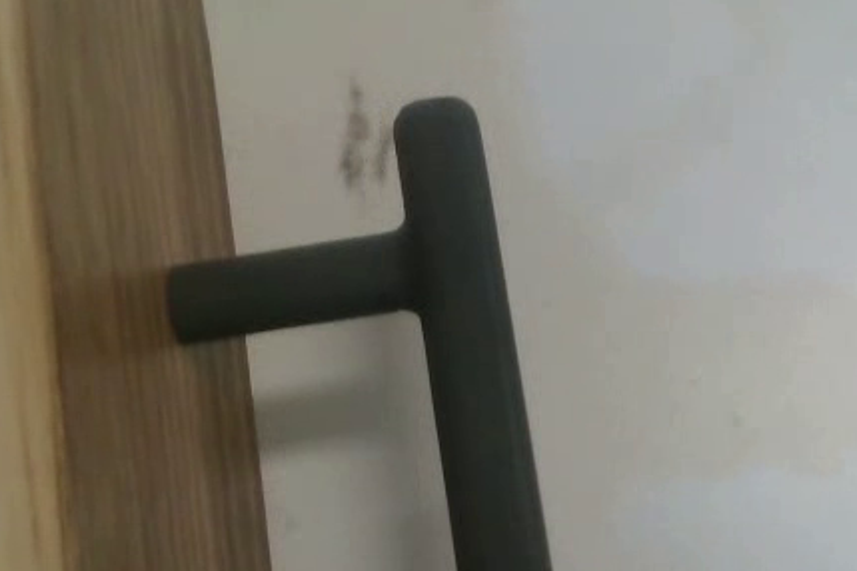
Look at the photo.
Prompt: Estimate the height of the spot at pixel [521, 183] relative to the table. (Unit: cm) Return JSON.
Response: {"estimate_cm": 0.0}

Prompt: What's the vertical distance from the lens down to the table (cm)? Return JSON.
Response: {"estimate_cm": 26.0}

